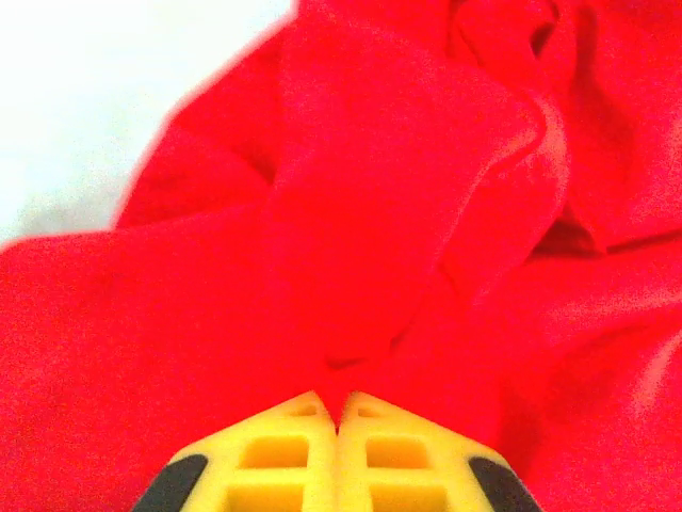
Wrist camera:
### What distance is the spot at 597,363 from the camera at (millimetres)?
108 millimetres

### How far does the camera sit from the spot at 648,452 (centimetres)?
10.1 centimetres

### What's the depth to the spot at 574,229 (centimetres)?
11.2 centimetres

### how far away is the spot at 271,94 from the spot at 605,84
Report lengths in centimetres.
9.8 centimetres

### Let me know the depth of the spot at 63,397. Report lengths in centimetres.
12.3 centimetres

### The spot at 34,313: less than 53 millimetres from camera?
no

